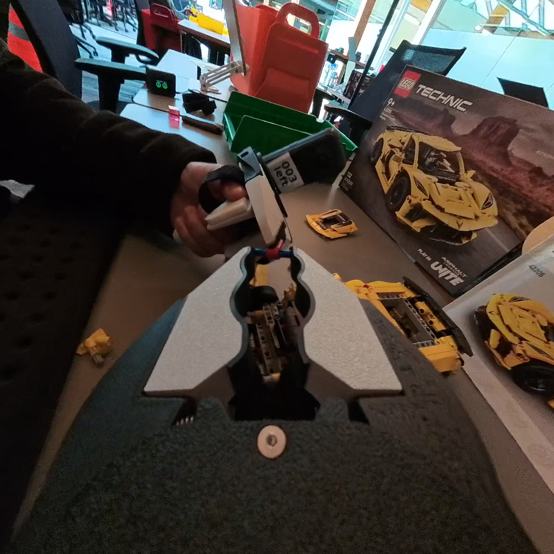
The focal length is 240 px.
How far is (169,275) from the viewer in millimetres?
275

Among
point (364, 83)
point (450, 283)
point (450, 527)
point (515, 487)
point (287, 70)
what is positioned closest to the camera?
point (450, 527)

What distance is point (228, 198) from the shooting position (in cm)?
19.3

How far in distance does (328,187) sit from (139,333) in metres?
0.559

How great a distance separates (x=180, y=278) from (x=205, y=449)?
25.0 centimetres

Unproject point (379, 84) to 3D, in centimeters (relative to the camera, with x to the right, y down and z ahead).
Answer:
(52.0, -97.3, 121.3)

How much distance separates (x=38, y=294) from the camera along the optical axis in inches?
7.74

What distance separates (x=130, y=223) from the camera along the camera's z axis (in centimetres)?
31.7

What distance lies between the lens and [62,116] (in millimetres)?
250

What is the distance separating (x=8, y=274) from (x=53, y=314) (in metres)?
0.058

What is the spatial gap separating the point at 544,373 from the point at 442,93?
458 millimetres

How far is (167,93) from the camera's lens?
73.6 centimetres

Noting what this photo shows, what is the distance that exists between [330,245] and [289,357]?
265mm

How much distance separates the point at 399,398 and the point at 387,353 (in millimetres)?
14

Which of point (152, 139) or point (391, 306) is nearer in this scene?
point (152, 139)

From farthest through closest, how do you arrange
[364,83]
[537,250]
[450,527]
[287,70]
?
[364,83]
[287,70]
[537,250]
[450,527]

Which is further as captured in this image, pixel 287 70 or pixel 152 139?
pixel 287 70

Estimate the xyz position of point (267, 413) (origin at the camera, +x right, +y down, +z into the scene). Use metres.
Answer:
(-0.007, 0.102, 0.180)

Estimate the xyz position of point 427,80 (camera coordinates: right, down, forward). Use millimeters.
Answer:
(279, -364, 444)

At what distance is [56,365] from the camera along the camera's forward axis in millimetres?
172

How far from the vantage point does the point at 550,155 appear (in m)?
0.317

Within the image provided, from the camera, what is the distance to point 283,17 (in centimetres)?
80.7

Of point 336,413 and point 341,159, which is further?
point 341,159
